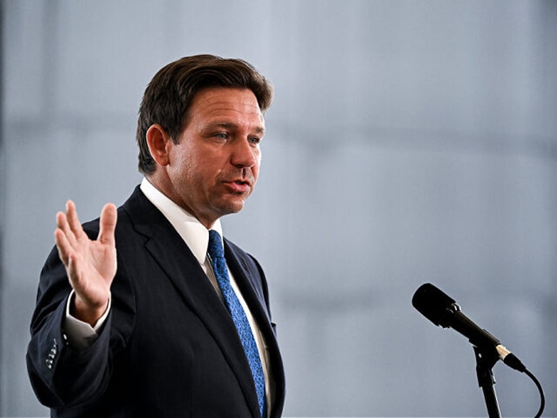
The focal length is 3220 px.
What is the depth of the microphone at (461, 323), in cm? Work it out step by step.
Opposite edges: (417, 288), (524, 371)
Actual size across the view ≈ 20.8 cm
Size in pixels = sqrt((524 - 417)^2 + (371 - 288)^2) = 135 px
Depth = focal length * actual size / size in pixels = 3220 * 20.8 / 135 = 496.1 cm
